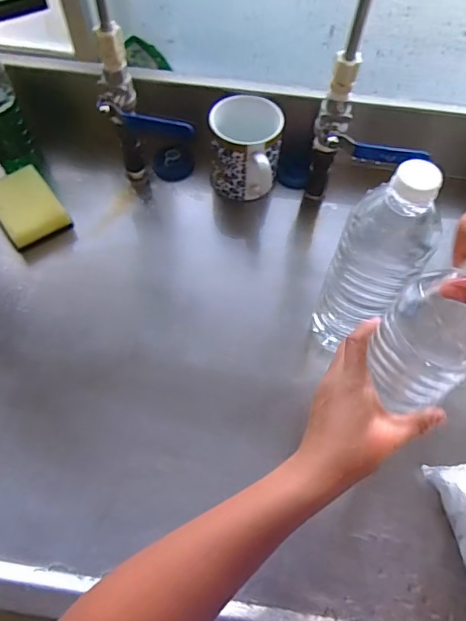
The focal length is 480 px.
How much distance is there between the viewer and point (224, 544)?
0.340 meters

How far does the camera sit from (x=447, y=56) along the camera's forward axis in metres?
0.629

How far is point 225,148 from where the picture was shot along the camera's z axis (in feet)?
1.895

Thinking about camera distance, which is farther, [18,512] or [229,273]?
[229,273]

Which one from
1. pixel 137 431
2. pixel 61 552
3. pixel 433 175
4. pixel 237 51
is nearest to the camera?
pixel 433 175

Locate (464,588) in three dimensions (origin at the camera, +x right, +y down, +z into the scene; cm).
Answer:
(21.9, 26.3, 44.8)

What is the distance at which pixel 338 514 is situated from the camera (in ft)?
1.539

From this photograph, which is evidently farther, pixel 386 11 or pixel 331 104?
pixel 386 11

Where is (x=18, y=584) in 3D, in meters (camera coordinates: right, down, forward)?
(-0.198, 0.253, 0.431)

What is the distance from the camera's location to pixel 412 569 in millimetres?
451

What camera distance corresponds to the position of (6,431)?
1.607 feet

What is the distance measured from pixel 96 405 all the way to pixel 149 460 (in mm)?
84

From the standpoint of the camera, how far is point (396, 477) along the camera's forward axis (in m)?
0.488

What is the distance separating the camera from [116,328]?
1.838 feet

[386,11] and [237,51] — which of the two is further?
[237,51]

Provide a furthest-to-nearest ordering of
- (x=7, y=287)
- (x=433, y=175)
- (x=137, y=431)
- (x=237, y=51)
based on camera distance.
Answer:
(x=237, y=51) > (x=7, y=287) > (x=137, y=431) > (x=433, y=175)

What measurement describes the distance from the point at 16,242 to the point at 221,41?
0.380 meters

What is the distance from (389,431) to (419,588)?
0.601 ft

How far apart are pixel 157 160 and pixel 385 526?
1.720ft

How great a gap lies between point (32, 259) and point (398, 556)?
539 mm

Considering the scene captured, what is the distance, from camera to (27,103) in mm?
685

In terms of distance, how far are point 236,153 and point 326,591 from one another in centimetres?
47.9

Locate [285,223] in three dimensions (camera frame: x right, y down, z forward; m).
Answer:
(0.075, -0.125, 0.688)
